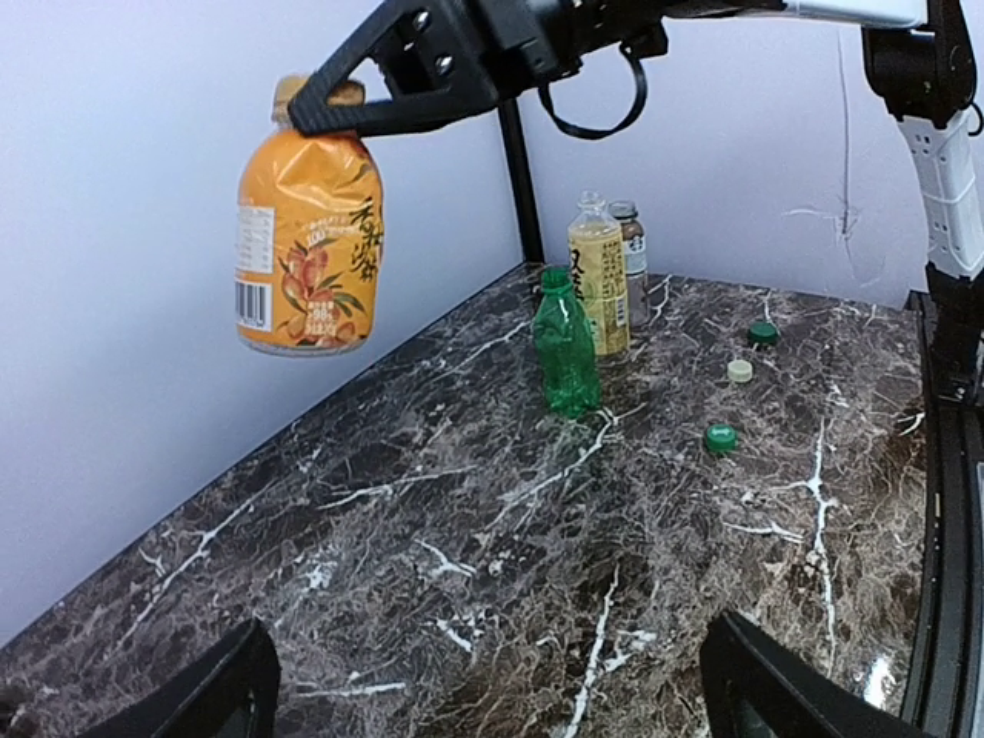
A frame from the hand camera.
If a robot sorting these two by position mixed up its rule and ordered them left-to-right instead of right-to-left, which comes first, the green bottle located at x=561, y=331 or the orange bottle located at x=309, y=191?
The orange bottle
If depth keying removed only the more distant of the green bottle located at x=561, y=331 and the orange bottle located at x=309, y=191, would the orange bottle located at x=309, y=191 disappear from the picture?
No
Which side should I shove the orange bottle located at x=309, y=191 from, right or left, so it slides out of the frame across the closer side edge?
Right
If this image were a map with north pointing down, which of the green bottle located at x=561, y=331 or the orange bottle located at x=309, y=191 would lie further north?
The green bottle
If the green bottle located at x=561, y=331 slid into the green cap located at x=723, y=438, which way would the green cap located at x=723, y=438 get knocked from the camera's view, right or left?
Right
